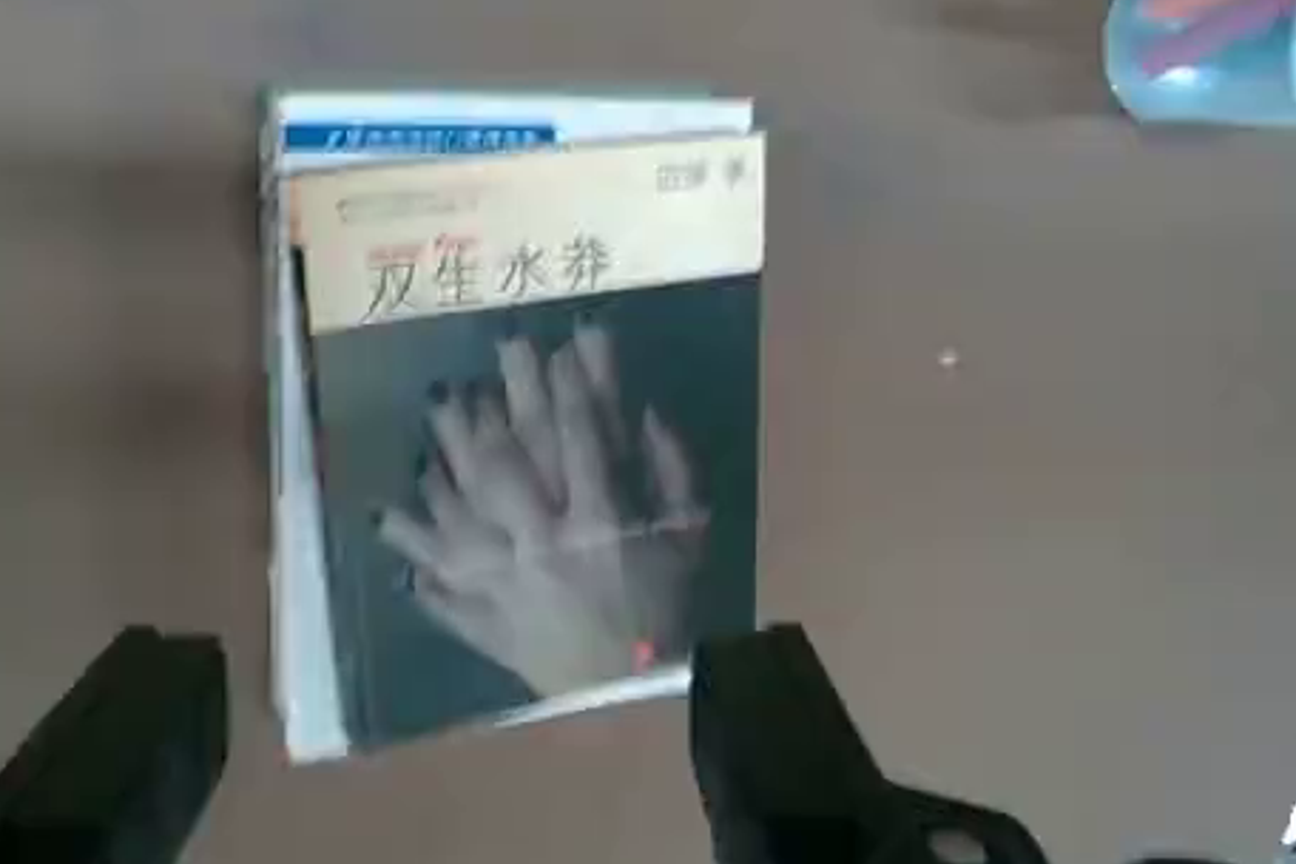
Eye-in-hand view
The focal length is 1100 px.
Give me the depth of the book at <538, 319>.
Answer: Around 37.3 cm
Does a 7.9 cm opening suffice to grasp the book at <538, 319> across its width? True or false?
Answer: False
